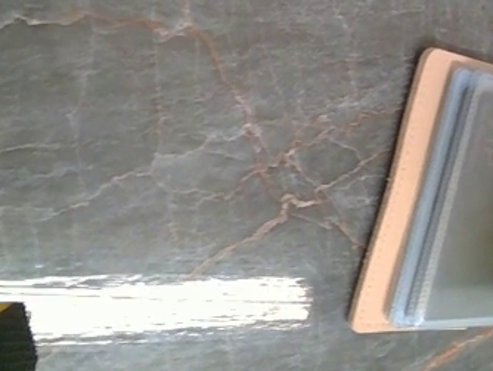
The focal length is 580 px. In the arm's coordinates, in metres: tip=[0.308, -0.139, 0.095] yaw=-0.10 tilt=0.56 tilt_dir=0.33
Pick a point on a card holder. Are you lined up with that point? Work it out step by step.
Card holder: pixel (387, 231)
Where the gripper would land: (156, 180)
Offset right in the image ≈ 0.080 m
Offset up in the image ≈ -0.032 m
Image right, in the arm's axes = (cos(yaw), sin(yaw)) = (cos(-0.10), sin(-0.10)) = (0.995, -0.100)
Image up, in the arm's axes = (-sin(yaw), cos(yaw)) = (0.100, 0.995)
Move = offset right * image right + offset up * image up = 0.080 * (0.995, -0.100) + (-0.032) * (0.100, 0.995) = (0.076, -0.040) m
New position = tip + move = (0.308, -0.139) + (0.076, -0.040) = (0.384, -0.179) m
Distance to move = sqrt(0.076^2 + (-0.040)^2) = 0.086 m
Lined up (within 0.02 m)? 0.086 >= 0.02, so no
